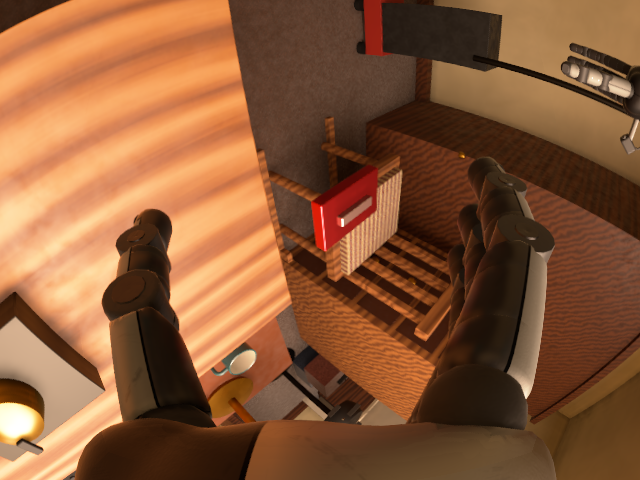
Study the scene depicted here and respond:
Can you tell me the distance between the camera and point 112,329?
2.96 inches

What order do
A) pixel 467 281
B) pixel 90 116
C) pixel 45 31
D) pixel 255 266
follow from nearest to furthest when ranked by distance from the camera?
1. pixel 467 281
2. pixel 45 31
3. pixel 90 116
4. pixel 255 266

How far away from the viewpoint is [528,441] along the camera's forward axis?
29 millimetres

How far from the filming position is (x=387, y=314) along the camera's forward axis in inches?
55.02

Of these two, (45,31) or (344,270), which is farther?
(344,270)

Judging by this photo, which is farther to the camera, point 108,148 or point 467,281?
point 108,148

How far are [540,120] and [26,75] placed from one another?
7.112 ft

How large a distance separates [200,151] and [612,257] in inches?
65.42

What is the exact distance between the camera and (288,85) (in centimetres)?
124.1

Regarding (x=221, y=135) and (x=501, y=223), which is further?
(x=221, y=135)

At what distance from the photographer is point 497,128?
164.8 centimetres

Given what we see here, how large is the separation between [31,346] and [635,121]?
2.433 ft

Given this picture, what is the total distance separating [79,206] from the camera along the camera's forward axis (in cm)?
20.5

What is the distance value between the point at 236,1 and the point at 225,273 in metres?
1.052

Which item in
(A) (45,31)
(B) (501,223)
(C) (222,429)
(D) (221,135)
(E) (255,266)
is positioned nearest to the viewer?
(C) (222,429)

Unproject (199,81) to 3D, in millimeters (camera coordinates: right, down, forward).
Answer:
(-106, -139, 237)

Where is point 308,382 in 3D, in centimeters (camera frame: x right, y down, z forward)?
(-9.7, 120.6, 246.9)

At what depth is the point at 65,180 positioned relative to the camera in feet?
0.614

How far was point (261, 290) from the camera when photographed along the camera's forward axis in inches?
17.04

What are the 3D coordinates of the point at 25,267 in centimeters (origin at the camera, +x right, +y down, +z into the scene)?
(-24.8, 2.3, 18.1)

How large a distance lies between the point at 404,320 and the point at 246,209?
118.8 centimetres

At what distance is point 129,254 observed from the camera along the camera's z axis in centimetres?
10.1

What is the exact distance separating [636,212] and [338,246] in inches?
60.97
